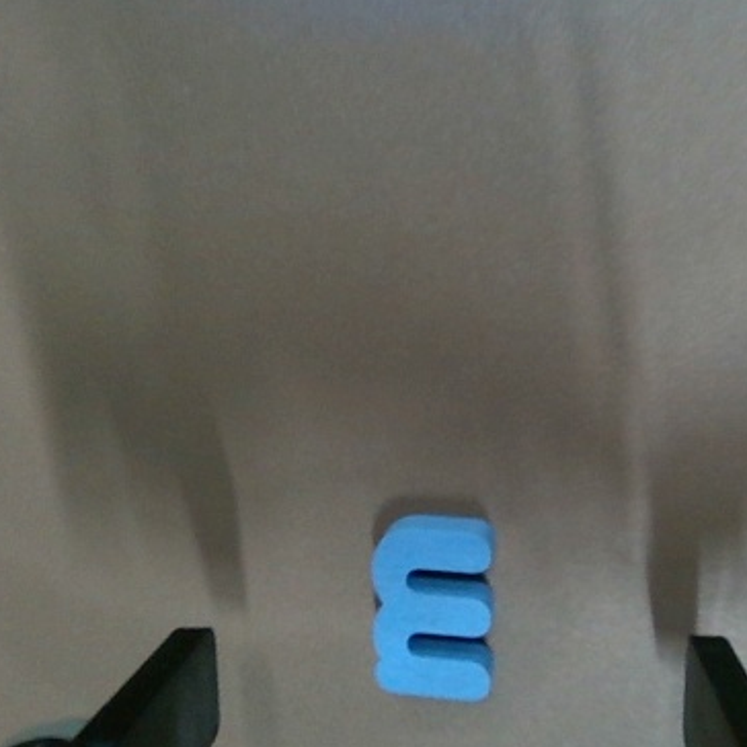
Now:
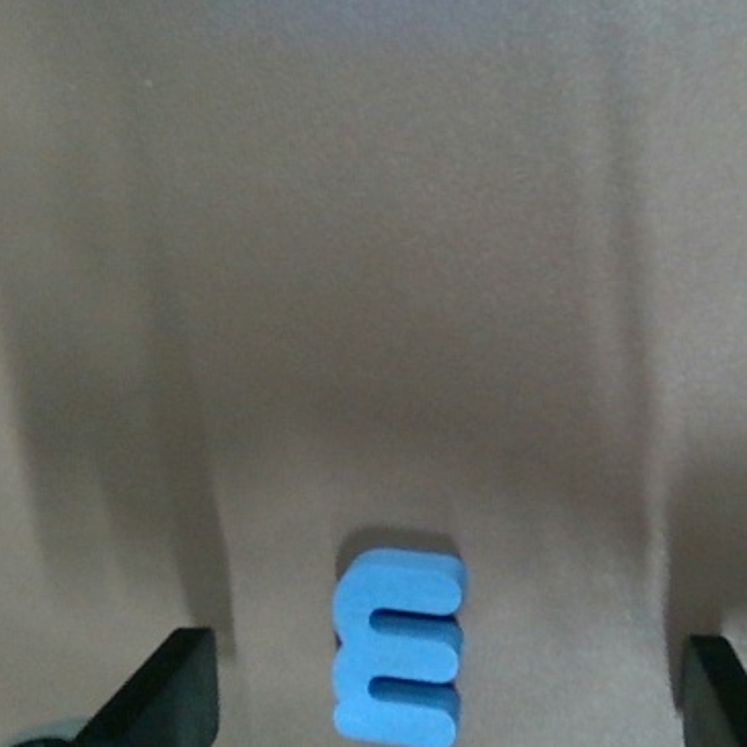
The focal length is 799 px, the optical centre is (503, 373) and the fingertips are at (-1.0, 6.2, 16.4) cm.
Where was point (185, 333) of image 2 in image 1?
[207, 309]
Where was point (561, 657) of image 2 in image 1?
[585, 611]
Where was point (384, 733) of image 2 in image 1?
[424, 687]
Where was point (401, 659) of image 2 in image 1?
[437, 617]
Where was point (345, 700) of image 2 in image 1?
[386, 657]
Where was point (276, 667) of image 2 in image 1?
[319, 630]
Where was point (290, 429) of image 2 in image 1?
[326, 407]
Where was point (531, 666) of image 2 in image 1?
[558, 619]
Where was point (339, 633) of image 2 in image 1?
[379, 594]
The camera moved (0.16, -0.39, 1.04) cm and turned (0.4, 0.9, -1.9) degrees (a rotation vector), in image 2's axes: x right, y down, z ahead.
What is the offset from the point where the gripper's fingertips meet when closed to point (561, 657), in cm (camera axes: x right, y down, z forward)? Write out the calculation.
Same point in image 1: (585, 611)
Lens distortion: small
Corrected for the turn = (585, 611) rotated by (-0.4, -0.9, 1.9) degrees = (564, 619)
Parallax in y = 619 - 657 = -38 px
Pixels from centre = 619 - 373 = 246 px
Depth = (focal length * move down - pixels from centre * move ahead) / parallax = (799 * (-0.39) - 246 * 1.04) / (-38) = (-311.61 - 255.84) / (-38) = -567.45 / (-38) = 14.9 cm
Right of the camera = (x - centre x) * depth / focal length = (561 - 503) * 14.9 / 799 = 1.1 cm
Down from the camera = (y - centre y) * depth / focal length = (657 - 373) * 14.9 / 799 = 5.3 cm
From the fingertips = (right, down, depth) - fingertips = (1.1, 5.3, 14.9) - (-1.0, 6.2, 16.4) = (2.1, -0.9, -1.5) cm
Between the fingers? maybe
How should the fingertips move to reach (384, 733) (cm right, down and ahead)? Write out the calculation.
Same point in image 1: (424, 687)
Lens distortion: small
Corrected for the turn = (424, 687) rotated by (-0.4, -0.9, 1.9) degrees = (401, 691)
Parallax in y = 691 - 733 = -42 px
Pixels from centre = 691 - 373 = 318 px
Depth = (focal length * move down - pixels from centre * move ahead) / parallax = (799 * (-0.39) - 318 * 1.04) / (-42) = (-311.61 - 330.72) / (-42) = -642.33 / (-42) = 15.3 cm
Right of the camera = (x - centre x) * depth / focal length = (384 - 503) * 15.3 / 799 = -2.3 cm
Down from the camera = (y - centre y) * depth / focal length = (733 - 373) * 15.3 / 799 = 6.9 cm
From the fingertips = (right, down, depth) - fingertips = (-2.3, 6.9, 15.3) - (-1.0, 6.2, 16.4) = (-1.3, 0.7, -1.1) cm
Between the fingers? yes
